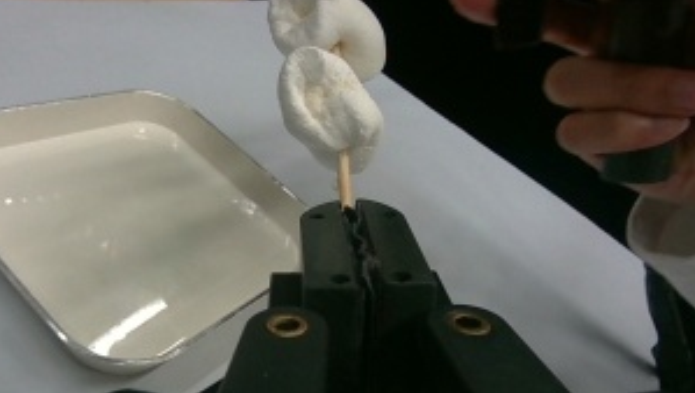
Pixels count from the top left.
Operator: What's the camera's distance to the white tray located at x=96, y=222? Use a full sentence.
Robot: The distance from the camera to the white tray located at x=96, y=222 is 227 mm.
Operator: How far is the spot at pixel x=268, y=373 from where the picture was taken? Use a full sentence.
Robot: The camera sees the spot at pixel x=268, y=373 at a depth of 62 mm.
Operator: The spot at pixel x=638, y=326 closer than 640 mm to the lens? True or false?
Robot: true
Operator: the spot at pixel x=84, y=166 vs the marshmallow skewer located at x=328, y=89, which is further away
Use a full sentence.
Robot: Measured from the camera, the farther of the spot at pixel x=84, y=166 and the marshmallow skewer located at x=328, y=89 is the spot at pixel x=84, y=166.
Operator: Which sits closer to the camera, the spot at pixel x=115, y=26 or the spot at pixel x=598, y=147, in this frame? Use a full sentence.
Robot: Out of the spot at pixel x=115, y=26 and the spot at pixel x=598, y=147, closest to the camera is the spot at pixel x=598, y=147.
Operator: Measure the marshmallow skewer located at x=328, y=89 to the white tray located at x=96, y=222, straight line. Use a full sentence.
Robot: A straight line from the marshmallow skewer located at x=328, y=89 to the white tray located at x=96, y=222 would be 176 mm long.
